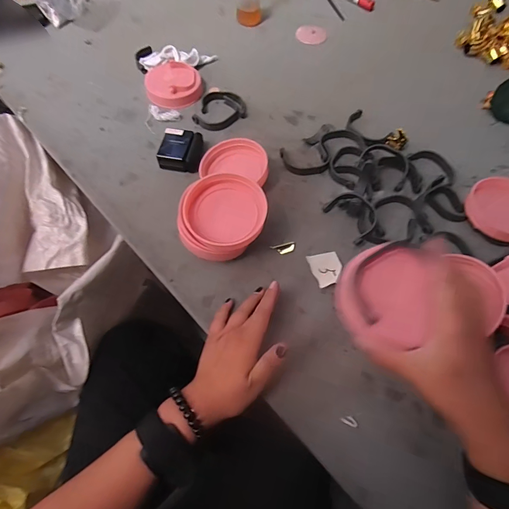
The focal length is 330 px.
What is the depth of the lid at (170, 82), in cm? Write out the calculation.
Edge pixels: (144, 85), (203, 85)
Actual size ≈ 10.2 cm
Apparent size = 203 - 144 = 59 px
Depth = focal length × actual size / apparent size = 330 × 10.2 / 59 = 57.1 cm
